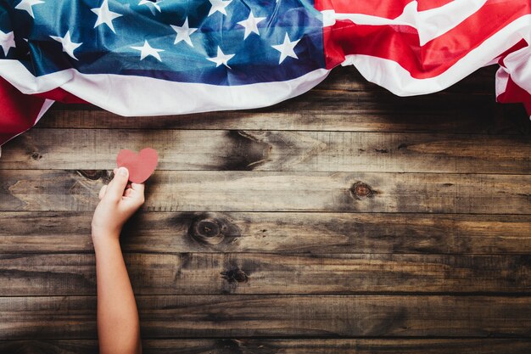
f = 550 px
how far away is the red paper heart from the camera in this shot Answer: Around 87.3 centimetres.
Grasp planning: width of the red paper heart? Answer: That'd be about 6.3 centimetres.
